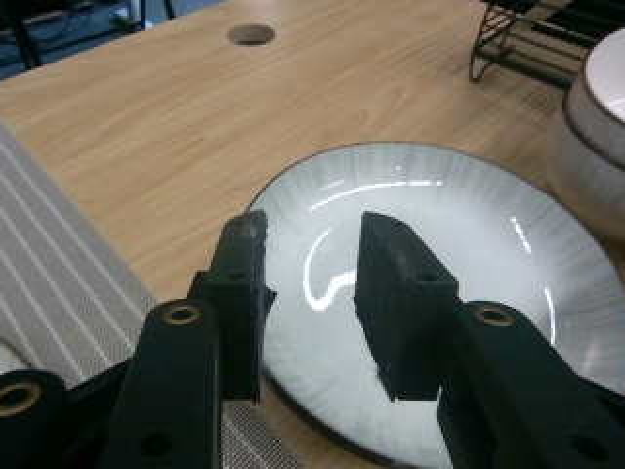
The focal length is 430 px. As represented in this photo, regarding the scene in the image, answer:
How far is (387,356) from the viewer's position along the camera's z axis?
8.6 centimetres

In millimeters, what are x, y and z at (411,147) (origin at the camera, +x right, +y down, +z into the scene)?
(58, -51, 258)

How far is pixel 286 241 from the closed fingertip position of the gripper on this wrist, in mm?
117

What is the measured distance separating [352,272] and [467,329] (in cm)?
16.0

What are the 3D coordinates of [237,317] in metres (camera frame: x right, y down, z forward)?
(-0.014, 0.015, 0.075)

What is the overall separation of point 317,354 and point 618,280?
14.0 cm

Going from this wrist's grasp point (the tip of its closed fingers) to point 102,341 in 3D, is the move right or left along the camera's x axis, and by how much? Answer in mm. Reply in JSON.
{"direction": "left", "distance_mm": 105}

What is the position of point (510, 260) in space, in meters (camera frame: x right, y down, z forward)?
(0.106, 0.014, 0.238)

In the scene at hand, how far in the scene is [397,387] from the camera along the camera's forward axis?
0.082m

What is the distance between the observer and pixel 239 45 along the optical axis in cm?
41.0

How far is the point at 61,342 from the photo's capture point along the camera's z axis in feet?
0.662

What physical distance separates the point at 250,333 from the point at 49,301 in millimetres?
192

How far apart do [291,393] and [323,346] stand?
1.61 inches

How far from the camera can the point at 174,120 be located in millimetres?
327

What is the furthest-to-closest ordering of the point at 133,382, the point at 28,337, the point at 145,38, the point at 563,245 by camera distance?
1. the point at 145,38
2. the point at 563,245
3. the point at 28,337
4. the point at 133,382

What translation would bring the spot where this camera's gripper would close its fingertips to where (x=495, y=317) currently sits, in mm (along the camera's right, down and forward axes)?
(32, 6, -40)

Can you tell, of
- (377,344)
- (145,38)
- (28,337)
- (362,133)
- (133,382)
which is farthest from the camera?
(145,38)

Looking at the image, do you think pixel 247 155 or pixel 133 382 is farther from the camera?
pixel 247 155

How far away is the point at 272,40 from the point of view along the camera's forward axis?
1.380 ft

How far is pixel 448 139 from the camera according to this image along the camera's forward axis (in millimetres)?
330

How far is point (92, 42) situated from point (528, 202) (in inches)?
73.42

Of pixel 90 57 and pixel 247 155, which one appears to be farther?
pixel 90 57

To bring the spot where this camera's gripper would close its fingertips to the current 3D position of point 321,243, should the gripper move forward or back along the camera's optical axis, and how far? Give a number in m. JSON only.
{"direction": "forward", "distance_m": 0.124}

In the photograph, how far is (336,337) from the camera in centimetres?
20.2

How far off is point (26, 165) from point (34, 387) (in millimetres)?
291

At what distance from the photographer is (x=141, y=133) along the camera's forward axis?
12.36 inches
